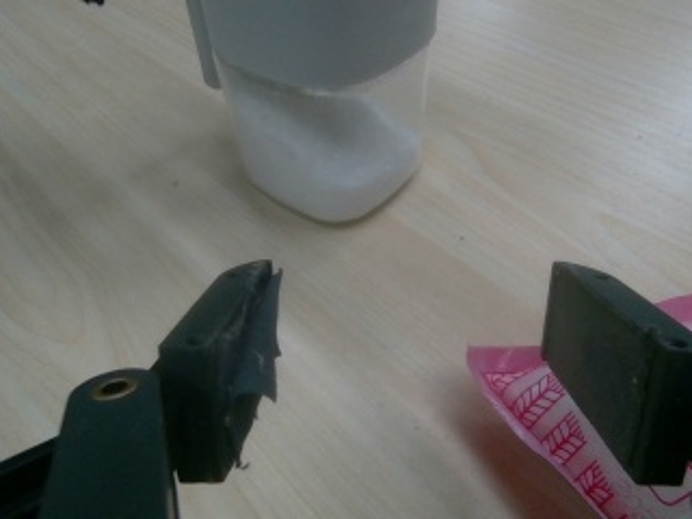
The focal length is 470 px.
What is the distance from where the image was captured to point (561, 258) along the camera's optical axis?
0.19 meters

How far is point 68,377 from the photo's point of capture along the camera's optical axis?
170 mm

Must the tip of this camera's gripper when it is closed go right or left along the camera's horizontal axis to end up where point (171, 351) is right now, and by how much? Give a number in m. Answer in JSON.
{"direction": "left", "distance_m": 0.035}

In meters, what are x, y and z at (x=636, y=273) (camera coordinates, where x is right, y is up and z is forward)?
(0.120, -0.006, 0.188)

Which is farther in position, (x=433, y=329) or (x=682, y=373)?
(x=433, y=329)

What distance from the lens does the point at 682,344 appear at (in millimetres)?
64

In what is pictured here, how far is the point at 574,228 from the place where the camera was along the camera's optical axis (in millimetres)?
205

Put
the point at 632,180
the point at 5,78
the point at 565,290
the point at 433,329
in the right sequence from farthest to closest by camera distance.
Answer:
the point at 5,78 > the point at 632,180 > the point at 433,329 > the point at 565,290

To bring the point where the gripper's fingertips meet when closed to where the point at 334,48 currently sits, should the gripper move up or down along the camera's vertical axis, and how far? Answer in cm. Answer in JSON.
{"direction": "up", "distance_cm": 7.2}

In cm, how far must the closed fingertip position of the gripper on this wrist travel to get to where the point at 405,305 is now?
7.2

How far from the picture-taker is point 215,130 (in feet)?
0.85

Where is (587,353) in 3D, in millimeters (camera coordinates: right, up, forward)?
(43, -17, 81)

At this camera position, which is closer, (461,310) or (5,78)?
(461,310)

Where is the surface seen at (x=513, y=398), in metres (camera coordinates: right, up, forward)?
(0.051, -0.042, 0.139)

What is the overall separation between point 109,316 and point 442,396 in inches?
5.11

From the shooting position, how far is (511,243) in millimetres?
200

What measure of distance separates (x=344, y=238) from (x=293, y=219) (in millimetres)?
27

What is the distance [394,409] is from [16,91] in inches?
11.77

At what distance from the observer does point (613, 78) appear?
0.28 metres

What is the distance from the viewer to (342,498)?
141 millimetres

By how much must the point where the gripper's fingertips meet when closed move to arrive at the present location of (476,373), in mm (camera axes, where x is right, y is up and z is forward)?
(26, -28, 30)

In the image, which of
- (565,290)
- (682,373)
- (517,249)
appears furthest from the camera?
(517,249)

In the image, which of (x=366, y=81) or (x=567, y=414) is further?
(x=366, y=81)

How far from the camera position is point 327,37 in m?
0.14

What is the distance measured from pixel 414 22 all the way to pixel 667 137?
0.572ft

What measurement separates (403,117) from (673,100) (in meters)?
0.18

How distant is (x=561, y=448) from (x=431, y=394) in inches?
1.76
